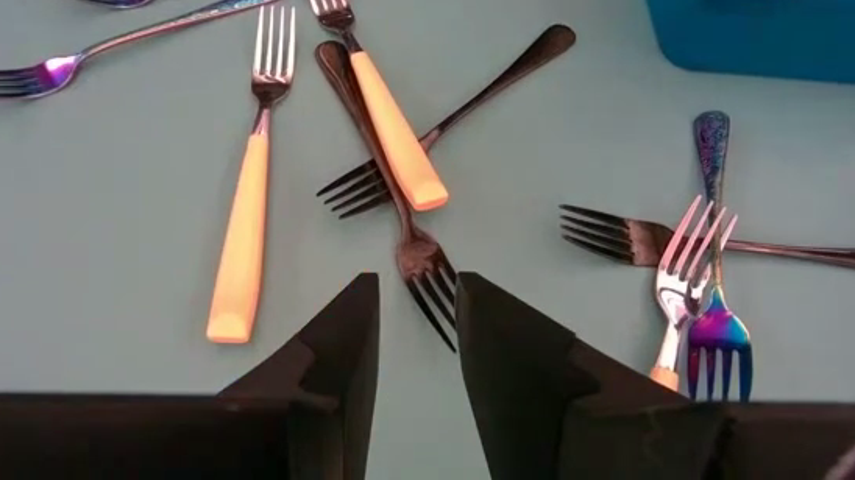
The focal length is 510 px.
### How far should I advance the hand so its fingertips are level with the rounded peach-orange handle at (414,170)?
14.9 cm.

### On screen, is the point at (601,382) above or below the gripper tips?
Below.

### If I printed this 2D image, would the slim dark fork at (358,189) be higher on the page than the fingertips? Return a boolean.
True.

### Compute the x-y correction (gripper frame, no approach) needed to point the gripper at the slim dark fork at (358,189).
Left by 1.6 cm, down by 2.8 cm.

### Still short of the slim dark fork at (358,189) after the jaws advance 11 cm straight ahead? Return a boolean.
True

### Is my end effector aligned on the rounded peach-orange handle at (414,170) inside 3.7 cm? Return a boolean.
True

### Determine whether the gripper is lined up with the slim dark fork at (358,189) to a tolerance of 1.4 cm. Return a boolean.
False

